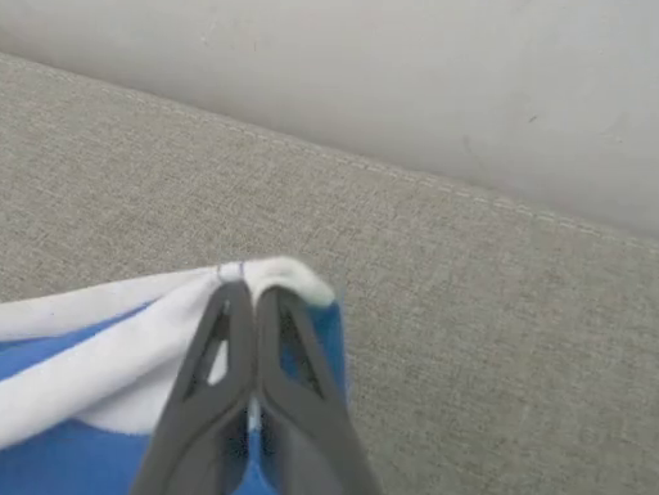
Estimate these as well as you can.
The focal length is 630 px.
What's the depth to the spot at (x=595, y=476)? No need to be exact.
Answer:
around 16cm
Camera-to-spot at (x=447, y=13) range? No need to be exact.
Answer:
around 26cm
The spot at (x=202, y=154) is it farther from camera than the spot at (x=208, y=34)?
Answer:
no
Could you estimate how far the spot at (x=518, y=313) is from the camera? No need to be exact.
Answer:
around 19cm
